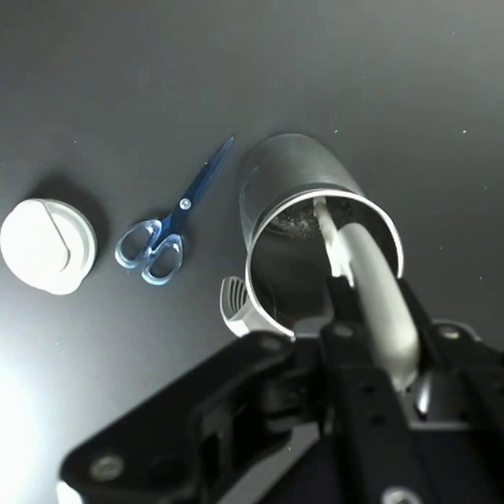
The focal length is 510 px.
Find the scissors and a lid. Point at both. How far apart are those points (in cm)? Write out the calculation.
Scissors: at (141, 253), depth ≈ 50.3 cm
Lid: at (47, 236), depth ≈ 47.8 cm
Gap across the image ≈ 8.2 cm
Depth gap = 50.3 - 47.8 = 2.5 cm
Distance = sqrt(gap across the image^2 + depth gap^2) = sqrt(8.2^2 + 2.5^2) = 8.6 cm
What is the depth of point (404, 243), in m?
0.518
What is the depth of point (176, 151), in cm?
47.5
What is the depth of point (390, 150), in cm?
48.7
